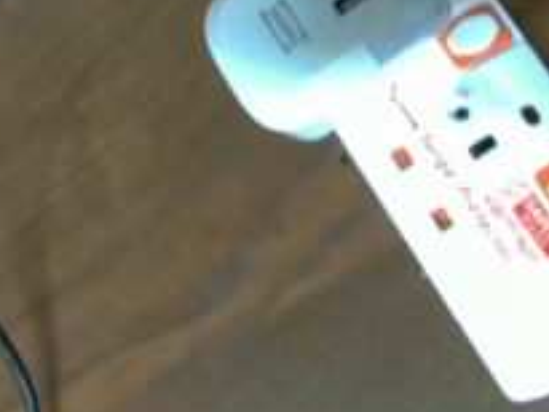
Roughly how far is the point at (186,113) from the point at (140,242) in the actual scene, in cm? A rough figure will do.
My estimate is 5 cm.
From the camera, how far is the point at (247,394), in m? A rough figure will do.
Roughly 0.30 m.
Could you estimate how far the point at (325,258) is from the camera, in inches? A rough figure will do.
The point at (325,258) sits about 12 in away.
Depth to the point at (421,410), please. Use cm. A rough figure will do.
Estimated at 28 cm.
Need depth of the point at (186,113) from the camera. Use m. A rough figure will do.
It's about 0.32 m away.
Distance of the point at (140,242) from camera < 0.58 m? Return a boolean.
true
